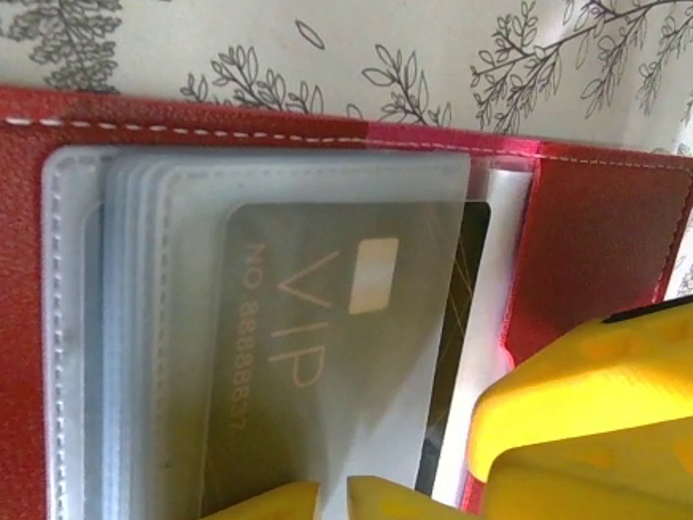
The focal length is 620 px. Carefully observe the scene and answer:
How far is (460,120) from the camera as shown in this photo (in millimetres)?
112

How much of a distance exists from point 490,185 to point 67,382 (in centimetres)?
7.6

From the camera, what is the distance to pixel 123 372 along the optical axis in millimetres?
67

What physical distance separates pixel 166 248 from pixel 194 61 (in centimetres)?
2.5

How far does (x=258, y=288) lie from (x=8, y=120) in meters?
0.03

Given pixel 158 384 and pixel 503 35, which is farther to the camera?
pixel 503 35

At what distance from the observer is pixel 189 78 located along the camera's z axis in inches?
2.97

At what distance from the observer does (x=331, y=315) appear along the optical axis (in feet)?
0.28

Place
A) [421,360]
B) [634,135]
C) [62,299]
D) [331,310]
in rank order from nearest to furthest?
[62,299], [331,310], [421,360], [634,135]

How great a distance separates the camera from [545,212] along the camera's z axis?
128 mm

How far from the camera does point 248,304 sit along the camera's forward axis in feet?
0.24

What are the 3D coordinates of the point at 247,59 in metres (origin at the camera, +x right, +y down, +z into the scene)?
(-0.013, -0.026, 0.080)

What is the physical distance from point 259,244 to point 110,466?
0.104 feet

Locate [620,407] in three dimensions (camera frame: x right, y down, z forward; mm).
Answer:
(46, 25, 104)

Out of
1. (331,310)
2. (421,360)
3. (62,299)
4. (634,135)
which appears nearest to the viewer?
(62,299)

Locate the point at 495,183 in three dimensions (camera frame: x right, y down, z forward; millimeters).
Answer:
(26, -14, 112)

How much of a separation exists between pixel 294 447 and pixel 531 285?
0.221 ft

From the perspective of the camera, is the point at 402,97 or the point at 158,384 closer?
the point at 158,384

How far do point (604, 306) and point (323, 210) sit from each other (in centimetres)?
10.9

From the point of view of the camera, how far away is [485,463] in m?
0.11

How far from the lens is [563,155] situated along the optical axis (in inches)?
5.07

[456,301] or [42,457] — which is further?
[456,301]

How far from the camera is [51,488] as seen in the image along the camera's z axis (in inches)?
2.80
